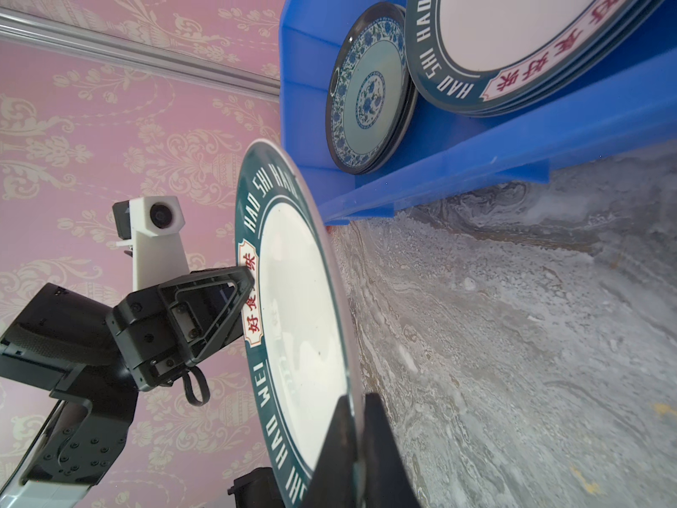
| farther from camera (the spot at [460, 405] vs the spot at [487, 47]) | the spot at [460, 405] |
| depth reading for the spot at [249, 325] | 23 centimetres |
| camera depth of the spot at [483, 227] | 21 centimetres |
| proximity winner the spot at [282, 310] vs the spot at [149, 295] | the spot at [282, 310] |
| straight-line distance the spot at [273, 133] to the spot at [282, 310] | 69 centimetres |
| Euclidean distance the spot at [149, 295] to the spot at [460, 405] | 26 centimetres |
